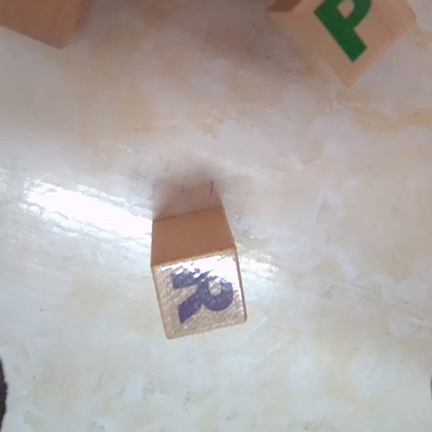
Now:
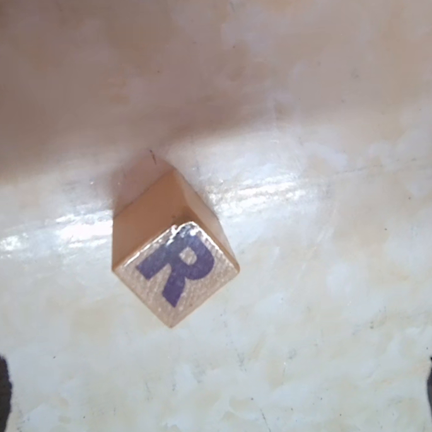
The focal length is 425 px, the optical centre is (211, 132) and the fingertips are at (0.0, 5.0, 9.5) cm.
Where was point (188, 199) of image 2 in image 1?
[232, 240]
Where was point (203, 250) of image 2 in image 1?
[228, 289]
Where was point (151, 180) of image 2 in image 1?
[200, 206]
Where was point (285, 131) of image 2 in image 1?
[320, 225]
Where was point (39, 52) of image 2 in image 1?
[173, 60]
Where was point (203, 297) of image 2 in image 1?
[207, 328]
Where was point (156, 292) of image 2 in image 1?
[174, 303]
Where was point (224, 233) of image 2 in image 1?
[237, 281]
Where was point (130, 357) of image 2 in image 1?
[100, 345]
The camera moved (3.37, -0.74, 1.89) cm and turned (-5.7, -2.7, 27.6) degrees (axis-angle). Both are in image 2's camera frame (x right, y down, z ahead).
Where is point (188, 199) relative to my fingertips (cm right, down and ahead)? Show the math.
Match in image 1: (232, 240)
Lens distortion: small
With the camera's turn undone = (232, 240) rotated by (5.7, 2.7, -27.6) degrees = (288, 172)
Shift in x = 288 - 188 = 100 px
Pixels from centre = 288 - 211 = 77 px
Depth = (focal length · move right - pixels from centre · move ahead) / shift = (425 · 3.37 - 77 · 1.89) / 100 = (1432.25 - 145.53) / 100 = 1286.72 / 100 = 12.9 cm
Right of the camera = (x - centre x) · depth / focal length = (188 - 211) · 12.9 / 425 = -0.7 cm
Down from the camera = (y - centre y) · depth / focal length = (199 - 132) · 12.9 / 425 = 2.0 cm
Offset = (right, down, depth) - fingertips = (-0.7, 2.0, 12.9) - (0.0, 5.0, 9.5) = (-0.7, -3.0, 3.4) cm
Is that point where the fingertips would close? no
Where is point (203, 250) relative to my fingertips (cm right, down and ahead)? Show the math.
Match in image 1: (228, 289)
Lens distortion: small
With the camera's turn undone = (228, 289) rotated by (5.7, 2.7, -27.6) degrees = (306, 215)
Shift in x = 306 - 203 = 103 px
Pixels from centre = 306 - 211 = 95 px
Depth = (focal length · move right - pixels from centre · move ahead) / shift = (425 · 3.37 - 95 · 1.89) / 103 = (1432.25 - 179.55) / 103 = 1252.7 / 103 = 12.2 cm
Right of the camera ≈ -0.2 cm
Down from the camera ≈ 3.2 cm
Offset = (right, down, depth) - fingertips = (-0.2, 3.2, 12.2) - (0.0, 5.0, 9.5) = (-0.2, -1.8, 2.7) cm
Is that point where the fingertips would close? no
